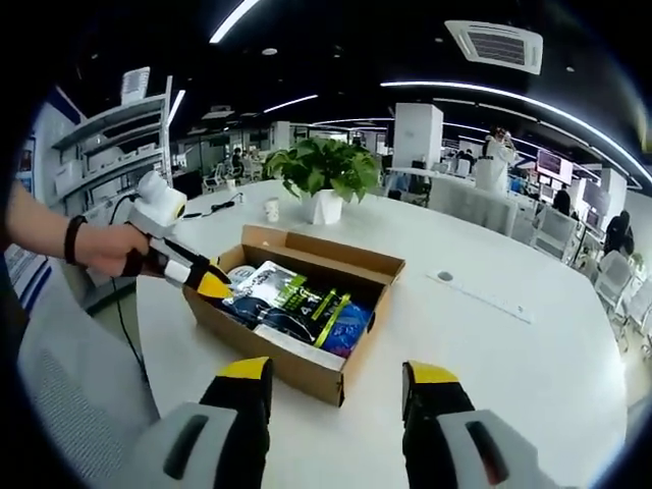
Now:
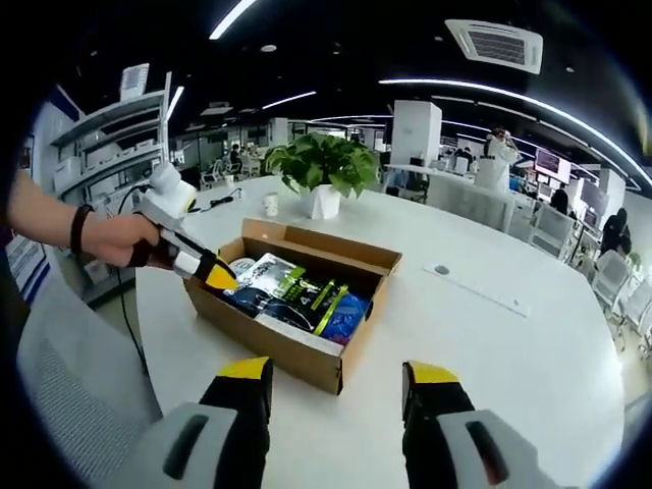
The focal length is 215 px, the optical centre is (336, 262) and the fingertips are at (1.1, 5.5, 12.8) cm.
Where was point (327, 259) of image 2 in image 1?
[328, 267]
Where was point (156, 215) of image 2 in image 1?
[145, 224]
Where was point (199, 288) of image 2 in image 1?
[197, 297]
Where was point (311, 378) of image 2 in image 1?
[311, 389]
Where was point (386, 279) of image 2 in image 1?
[389, 288]
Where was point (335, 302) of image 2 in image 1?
[337, 311]
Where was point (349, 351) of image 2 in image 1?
[351, 364]
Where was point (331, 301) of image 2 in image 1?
[333, 311]
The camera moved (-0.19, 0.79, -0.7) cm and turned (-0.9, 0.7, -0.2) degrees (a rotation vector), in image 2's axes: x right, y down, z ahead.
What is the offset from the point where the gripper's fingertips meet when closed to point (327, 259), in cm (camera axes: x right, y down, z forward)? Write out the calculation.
In image 1: (328, 267)
Lens distortion: small
Without the rotation = (328, 267) rotated by (0.9, -0.7, 0.2) degrees = (325, 264)
Disparity in y = 264 − 259 = 5 px, too small to triangulate
Estimated depth ≈ 33.3 cm
Right of the camera = (x − centre x) × depth ÷ focal length = (327 − 336) × 33.3 ÷ 215 = -1.4 cm
Down from the camera = (y − centre y) × depth ÷ focal length = (259 − 262) × 33.3 ÷ 215 = -0.5 cm
Offset = (right, down, depth) − fingertips = (-1.4, -0.5, 33.3) − (1.1, 5.5, 12.8) = (-2.5, -6.0, 20.5) cm
Would closing now pinch that exact spot? no
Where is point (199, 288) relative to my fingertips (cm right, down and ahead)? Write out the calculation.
In image 1: (197, 297)
Lens distortion: too large to triangulate
Estimated depth ≈ 26.4 cm
Right of the camera ≈ -19.8 cm
Down from the camera ≈ 3.8 cm
Offset = (right, down, depth) − fingertips = (-19.8, 3.8, 26.4) − (1.1, 5.5, 12.8) = (-20.9, -1.7, 13.6) cm
Would closing now pinch that exact spot? no
